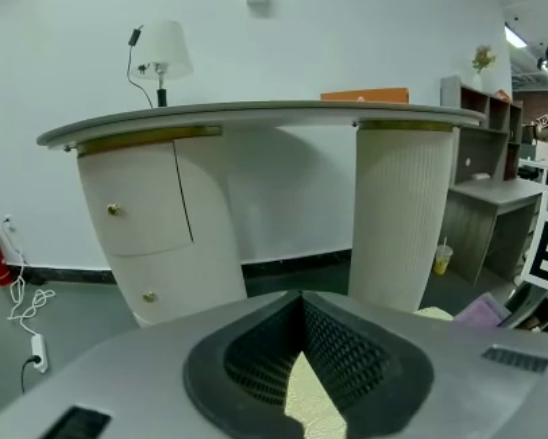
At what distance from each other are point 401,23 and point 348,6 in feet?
0.99

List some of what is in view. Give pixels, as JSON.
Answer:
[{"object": "gold seat", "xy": [317, 422]}, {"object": "white desk", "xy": [262, 123]}]

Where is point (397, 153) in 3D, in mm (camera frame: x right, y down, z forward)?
(291, -153, 413)

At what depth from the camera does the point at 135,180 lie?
0.36m

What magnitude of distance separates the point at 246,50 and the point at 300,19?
0.28 m

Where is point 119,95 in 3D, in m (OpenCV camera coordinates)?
(-0.684, -0.506, 0.683)

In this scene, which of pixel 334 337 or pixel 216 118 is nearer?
pixel 334 337

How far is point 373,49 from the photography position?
68.3cm

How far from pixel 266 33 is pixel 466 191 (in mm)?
1195

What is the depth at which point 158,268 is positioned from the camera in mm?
434

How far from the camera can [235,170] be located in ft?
2.79

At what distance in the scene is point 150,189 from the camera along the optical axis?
1.231 ft

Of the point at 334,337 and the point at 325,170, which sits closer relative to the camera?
the point at 334,337

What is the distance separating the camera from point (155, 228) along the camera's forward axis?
1.323 ft

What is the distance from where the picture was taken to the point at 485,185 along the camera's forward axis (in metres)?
0.80

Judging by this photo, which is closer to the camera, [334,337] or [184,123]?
[334,337]

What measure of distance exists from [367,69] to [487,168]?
45.35 inches

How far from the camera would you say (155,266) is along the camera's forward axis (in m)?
0.43
